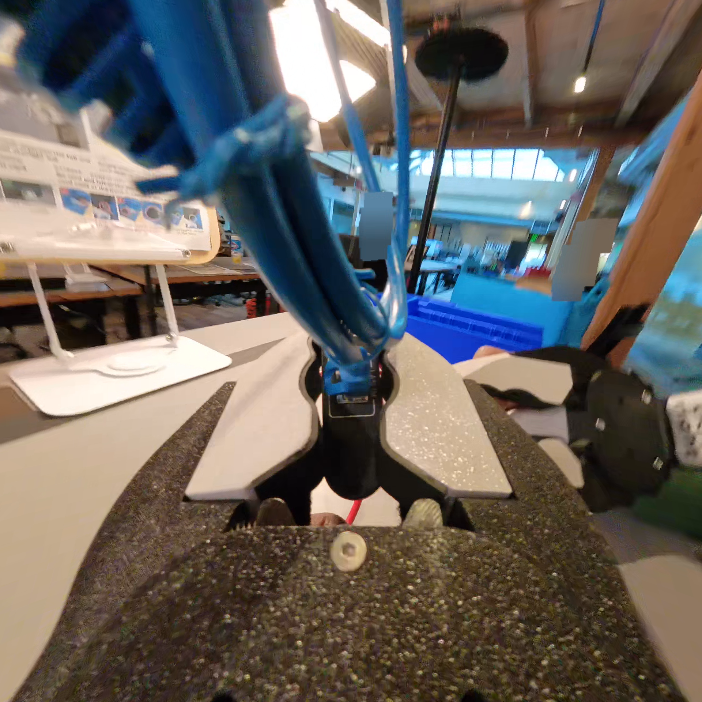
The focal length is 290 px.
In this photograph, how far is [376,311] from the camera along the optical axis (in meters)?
0.080

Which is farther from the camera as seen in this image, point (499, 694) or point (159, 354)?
point (159, 354)

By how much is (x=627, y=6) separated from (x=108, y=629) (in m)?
5.084

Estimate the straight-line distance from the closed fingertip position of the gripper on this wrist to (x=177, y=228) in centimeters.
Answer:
45.8

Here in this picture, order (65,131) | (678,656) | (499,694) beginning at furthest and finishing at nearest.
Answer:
(65,131) > (678,656) > (499,694)

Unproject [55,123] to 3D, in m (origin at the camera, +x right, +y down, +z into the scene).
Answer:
(-0.346, -0.267, 0.345)

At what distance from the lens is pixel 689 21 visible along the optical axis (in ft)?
8.319

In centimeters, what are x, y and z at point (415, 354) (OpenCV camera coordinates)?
(2.3, 0.1, 10.5)

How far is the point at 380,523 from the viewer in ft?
0.829

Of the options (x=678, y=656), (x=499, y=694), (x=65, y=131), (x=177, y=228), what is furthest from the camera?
(x=177, y=228)

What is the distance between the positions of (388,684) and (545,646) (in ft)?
0.072

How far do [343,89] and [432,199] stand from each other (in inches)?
64.90

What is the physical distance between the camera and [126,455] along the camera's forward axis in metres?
0.280

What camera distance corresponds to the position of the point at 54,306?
125.3cm

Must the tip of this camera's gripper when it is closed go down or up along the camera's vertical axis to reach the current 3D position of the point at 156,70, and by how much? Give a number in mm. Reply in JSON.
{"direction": "up", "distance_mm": 31}

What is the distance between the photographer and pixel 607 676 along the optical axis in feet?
0.124

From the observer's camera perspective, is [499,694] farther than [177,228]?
No

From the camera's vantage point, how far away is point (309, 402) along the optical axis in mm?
85

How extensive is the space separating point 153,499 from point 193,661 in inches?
1.24

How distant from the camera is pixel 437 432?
0.076 m

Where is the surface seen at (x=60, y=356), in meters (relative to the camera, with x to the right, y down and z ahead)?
(-0.373, 0.007, 0.378)

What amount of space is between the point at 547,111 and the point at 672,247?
5069 millimetres

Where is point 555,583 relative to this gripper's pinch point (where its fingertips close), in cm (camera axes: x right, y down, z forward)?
(3.5, 4.9, -9.5)

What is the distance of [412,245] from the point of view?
10.561ft

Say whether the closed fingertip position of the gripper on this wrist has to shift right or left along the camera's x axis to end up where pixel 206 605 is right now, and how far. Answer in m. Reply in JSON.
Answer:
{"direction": "left", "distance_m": 0.021}

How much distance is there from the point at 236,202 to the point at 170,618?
0.064 meters
